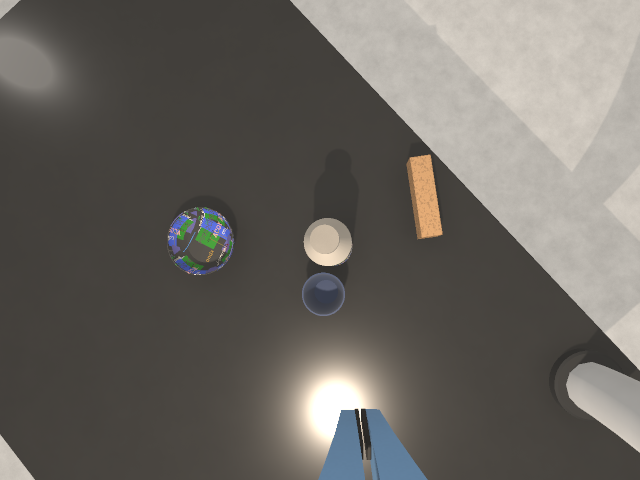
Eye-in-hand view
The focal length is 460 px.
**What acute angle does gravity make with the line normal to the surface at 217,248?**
0°

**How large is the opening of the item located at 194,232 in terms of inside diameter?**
3.6 in

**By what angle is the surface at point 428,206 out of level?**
0°

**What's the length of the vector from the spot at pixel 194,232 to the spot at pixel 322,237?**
10.3 in

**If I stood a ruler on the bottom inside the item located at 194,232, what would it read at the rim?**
1.2 in

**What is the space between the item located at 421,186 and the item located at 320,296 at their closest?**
4.7 in

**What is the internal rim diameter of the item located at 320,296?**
2.0 in

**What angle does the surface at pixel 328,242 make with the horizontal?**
0°

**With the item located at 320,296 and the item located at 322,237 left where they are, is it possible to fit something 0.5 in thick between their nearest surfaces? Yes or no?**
No

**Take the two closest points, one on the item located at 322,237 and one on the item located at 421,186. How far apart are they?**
3.5 in

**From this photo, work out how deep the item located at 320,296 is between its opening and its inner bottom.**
2.2 in

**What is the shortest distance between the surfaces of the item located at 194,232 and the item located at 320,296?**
4.4 in

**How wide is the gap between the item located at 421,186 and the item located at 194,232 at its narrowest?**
9.7 in

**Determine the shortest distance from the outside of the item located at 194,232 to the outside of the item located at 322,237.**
4.1 in

